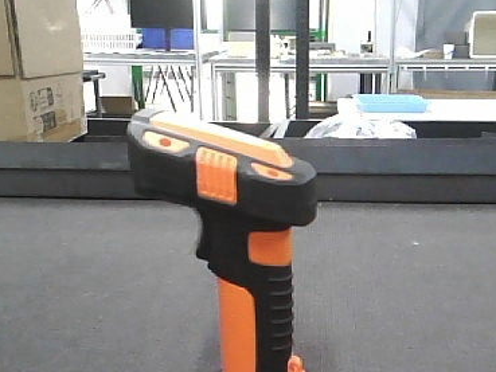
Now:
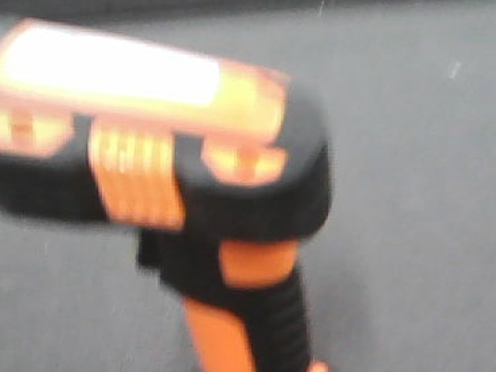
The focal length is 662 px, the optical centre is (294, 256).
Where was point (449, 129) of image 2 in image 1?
[407, 273]
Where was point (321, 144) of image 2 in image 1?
[313, 177]
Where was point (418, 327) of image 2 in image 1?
[371, 369]
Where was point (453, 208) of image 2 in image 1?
[404, 313]
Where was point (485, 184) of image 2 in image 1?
[429, 303]
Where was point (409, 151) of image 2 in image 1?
[376, 282]
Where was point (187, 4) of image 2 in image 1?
hidden
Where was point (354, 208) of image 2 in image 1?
[332, 309]
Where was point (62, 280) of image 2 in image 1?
[112, 331]
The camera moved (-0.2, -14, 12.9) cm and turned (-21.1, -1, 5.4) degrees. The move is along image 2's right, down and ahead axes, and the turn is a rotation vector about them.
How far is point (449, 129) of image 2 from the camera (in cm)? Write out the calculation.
Same point in image 1: (407, 273)
Lens distortion: small
With the camera's turn undone = (407, 273) rotated by (21.1, 1, -5.4) degrees = (416, 7)
Parallax in y = 7 - 129 = -122 px
Pixels from centre = 7 - 256 = -249 px
Depth = (focal length * move down - pixels from centre * move ahead) / parallax = (662 * (-14) - (-249) * 12.9) / (-122) = (-9268 - (-3212.1)) / (-122) = -6055.9 / (-122) = 49.6 cm
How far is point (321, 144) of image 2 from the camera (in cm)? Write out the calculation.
Same point in image 1: (313, 177)
Lens distortion: small
With the camera's turn undone = (313, 177) rotated by (21.1, 1, -5.4) degrees = (307, -97)
Parallax in y = -97 - 144 = -241 px
Pixels from centre = -97 - 256 = -353 px
Depth = (focal length * move down - pixels from centre * move ahead) / parallax = (662 * (-14) - (-353) * 12.9) / (-241) = (-9268 - (-4553.7)) / (-241) = -4714.3 / (-241) = 19.6 cm
